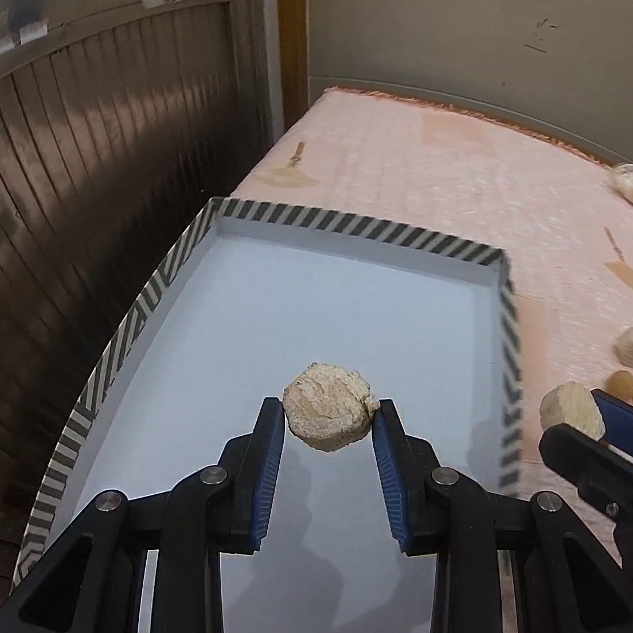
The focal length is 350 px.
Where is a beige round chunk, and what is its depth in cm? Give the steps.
Pixel: (329, 409)
Opposite edges: (288, 426), (369, 384)
Size in the image = √((369 − 288)² + (426 − 384)²) = 91 px
Real size ≈ 3.1 cm
Distance = focal length × real size / size in the image = 350 × 3.1 / 91 = 11.9 cm
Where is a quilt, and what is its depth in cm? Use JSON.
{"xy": [446, 182], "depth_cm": 33.8}
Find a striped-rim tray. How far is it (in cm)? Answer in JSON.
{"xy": [509, 354], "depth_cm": 18.4}
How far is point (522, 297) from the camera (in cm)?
24.7
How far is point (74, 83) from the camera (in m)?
0.205
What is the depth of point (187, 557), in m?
0.052
